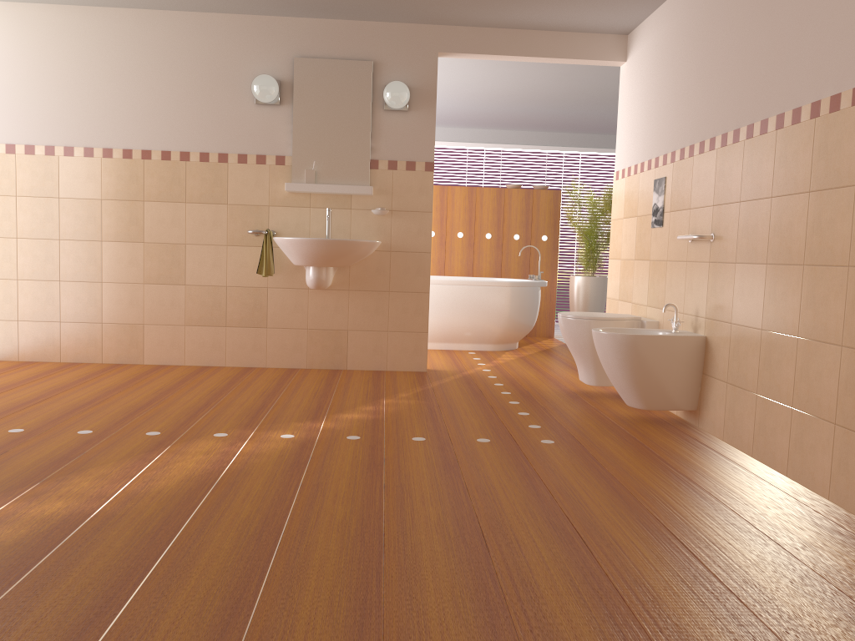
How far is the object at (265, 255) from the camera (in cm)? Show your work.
Endpoints: (271, 231), (262, 276)
Real size ≈ 29.2 cm
Size in pixels = √((271 - 262)² + (276 - 231)²) = 46 px
Focal length ≈ 740 px
Distance from the camera = focal length × real size / size in pixels = 740 × 29.2 / 46 = 469.7 cm
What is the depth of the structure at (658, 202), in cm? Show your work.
Endpoints: (659, 178), (657, 227)
Real size ≈ 28.1 cm
Size in pixels = √((659 - 657)² + (227 - 178)²) = 49 px
Distance from the camera = focal length × real size / size in pixels = 740 × 28.1 / 49 = 424.4 cm
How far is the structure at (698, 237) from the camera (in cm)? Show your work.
Endpoints: (677, 239), (714, 236)
Real size ≈ 18.1 cm
Size in pixels = √((714 - 677)² + (239 - 236)²) = 37 px
Distance from the camera = focal length × real size / size in pixels = 740 × 18.1 / 37 = 362.0 cm
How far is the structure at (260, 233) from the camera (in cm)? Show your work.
Endpoints: (247, 231), (276, 234)
Real size ≈ 18.0 cm
Size in pixels = √((276 - 247)² + (234 - 231)²) = 29 px
Distance from the camera = focal length × real size / size in pixels = 740 × 18.0 / 29 = 459.3 cm
